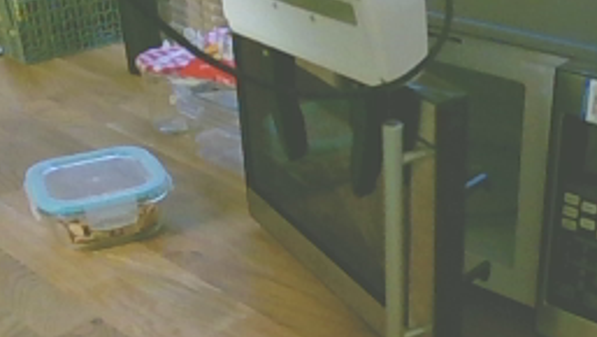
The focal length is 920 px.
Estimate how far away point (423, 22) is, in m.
0.59
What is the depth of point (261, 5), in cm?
67.8
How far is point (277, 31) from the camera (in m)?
0.67
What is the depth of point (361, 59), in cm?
61.0
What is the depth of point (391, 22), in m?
0.58
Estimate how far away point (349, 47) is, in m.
0.61
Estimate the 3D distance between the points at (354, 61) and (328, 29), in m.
0.03
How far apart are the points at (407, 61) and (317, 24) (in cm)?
8.0
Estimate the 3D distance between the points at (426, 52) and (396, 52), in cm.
2.6
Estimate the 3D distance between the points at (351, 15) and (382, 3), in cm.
3.5
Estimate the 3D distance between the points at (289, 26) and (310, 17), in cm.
3.0
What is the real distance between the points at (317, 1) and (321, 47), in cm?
3.2
